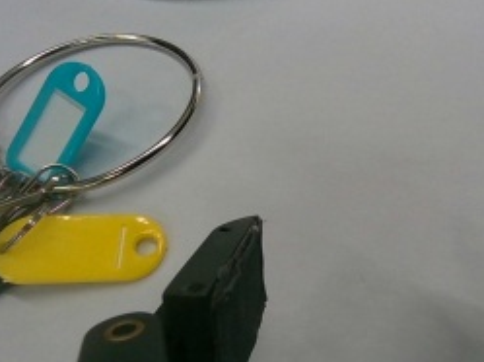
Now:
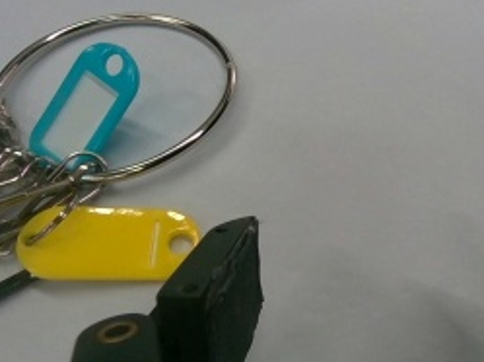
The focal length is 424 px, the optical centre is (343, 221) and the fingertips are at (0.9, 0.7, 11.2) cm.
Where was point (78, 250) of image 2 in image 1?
[48, 255]
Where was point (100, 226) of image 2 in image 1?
[68, 232]
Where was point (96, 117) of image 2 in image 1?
[66, 132]
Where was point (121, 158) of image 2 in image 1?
[93, 169]
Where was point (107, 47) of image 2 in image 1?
[75, 66]
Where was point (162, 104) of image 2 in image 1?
[133, 117]
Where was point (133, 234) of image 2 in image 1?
[100, 239]
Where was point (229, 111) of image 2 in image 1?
[195, 119]
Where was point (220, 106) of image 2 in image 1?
[186, 114]
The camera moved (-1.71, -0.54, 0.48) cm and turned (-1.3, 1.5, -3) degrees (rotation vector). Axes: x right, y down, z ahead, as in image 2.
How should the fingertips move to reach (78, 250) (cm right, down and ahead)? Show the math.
Same point in image 1: (48, 255)
Lens distortion: small
Without the rotation = (48, 255) rotated by (1.3, -1.5, 3) degrees = (30, 230)
Parallax in x = 30 − 78 = -48 px
Pixels from centre = 30 − 343 = -313 px
Depth = (focal length × move right − pixels from centre × move ahead) / parallax = (424 × (-1.71) − (-313) × 0.48) / (-48) = (-725.04 − (-150.24)) / (-48) = -574.8 / (-48) = 12.0 cm
Right of the camera = (x − centre x) × depth / focal length = (78 − 343) × 12.0 / 424 = -7.5 cm
Down from the camera = (y − centre y) × depth / focal length = (250 − 221) × 12.0 / 424 = 0.8 cm
Offset = (right, down, depth) − fingertips = (-7.5, 0.8, 12.0) − (0.9, 0.7, 11.2) = (-8.4, 0.1, 0.8) cm
If I closed now, would that point be between the fingertips? no
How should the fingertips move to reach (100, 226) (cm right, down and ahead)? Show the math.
Same point in image 1: (68, 232)
Lens distortion: small
Without the rotation = (68, 232) rotated by (1.3, -1.5, 3) degrees = (52, 208)
Parallax in x = 52 − 100 = -48 px
Pixels from centre = 52 − 343 = -291 px
Depth = (focal length × move right − pixels from centre × move ahead) / parallax = (424 × (-1.71) − (-291) × 0.48) / (-48) = (-725.04 − (-139.68)) / (-48) = -585.36 / (-48) = 12.2 cm
Right of the camera = (x − centre x) × depth / focal length = (100 − 343) × 12.2 / 424 = -7.0 cm
Down from the camera = (y − centre y) × depth / focal length = (226 − 221) × 12.2 / 424 = 0.1 cm
Offset = (right, down, depth) − fingertips = (-7.0, 0.1, 12.2) − (0.9, 0.7, 11.2) = (-7.9, -0.6, 1.0) cm
If I closed now, would that point be between the fingertips? no
